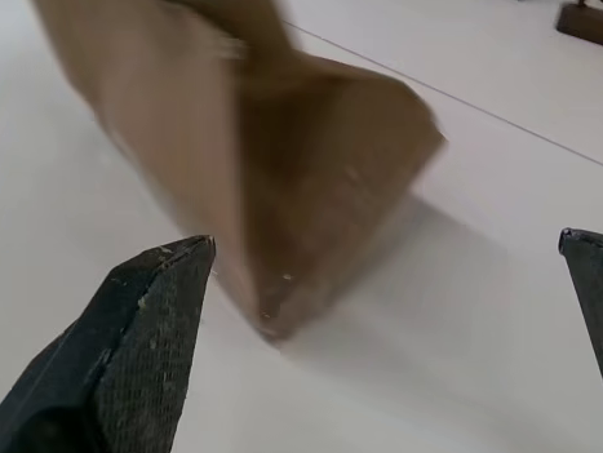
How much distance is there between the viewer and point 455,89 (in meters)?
0.327

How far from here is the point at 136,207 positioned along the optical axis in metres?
0.252

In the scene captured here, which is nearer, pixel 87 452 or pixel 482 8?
pixel 87 452

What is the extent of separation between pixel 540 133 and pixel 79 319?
285 millimetres

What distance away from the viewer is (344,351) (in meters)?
0.187

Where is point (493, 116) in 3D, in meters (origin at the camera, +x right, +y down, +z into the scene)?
(0.118, -0.067, 0.303)

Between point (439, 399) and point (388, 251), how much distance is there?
6.9cm

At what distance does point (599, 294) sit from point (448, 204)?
0.515 feet

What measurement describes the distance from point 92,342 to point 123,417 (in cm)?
1.0

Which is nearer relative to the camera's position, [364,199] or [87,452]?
[87,452]

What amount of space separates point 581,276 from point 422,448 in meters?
0.088

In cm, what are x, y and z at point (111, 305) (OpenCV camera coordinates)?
(-2.6, 1.1, 7.2)

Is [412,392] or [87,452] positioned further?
[412,392]

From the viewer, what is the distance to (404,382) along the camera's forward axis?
17.6cm

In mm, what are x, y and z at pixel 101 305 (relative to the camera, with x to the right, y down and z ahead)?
(-27, 11, 72)

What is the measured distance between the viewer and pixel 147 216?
0.247 metres

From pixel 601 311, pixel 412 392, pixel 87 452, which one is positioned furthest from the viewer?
pixel 412 392

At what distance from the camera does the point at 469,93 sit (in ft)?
1.064

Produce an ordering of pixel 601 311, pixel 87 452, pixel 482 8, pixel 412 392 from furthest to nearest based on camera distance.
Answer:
pixel 482 8 → pixel 412 392 → pixel 601 311 → pixel 87 452

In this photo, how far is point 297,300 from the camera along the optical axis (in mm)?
203

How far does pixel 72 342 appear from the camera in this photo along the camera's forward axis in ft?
0.218

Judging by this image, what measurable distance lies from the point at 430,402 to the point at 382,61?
0.259 metres

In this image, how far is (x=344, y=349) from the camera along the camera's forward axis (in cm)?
18.8
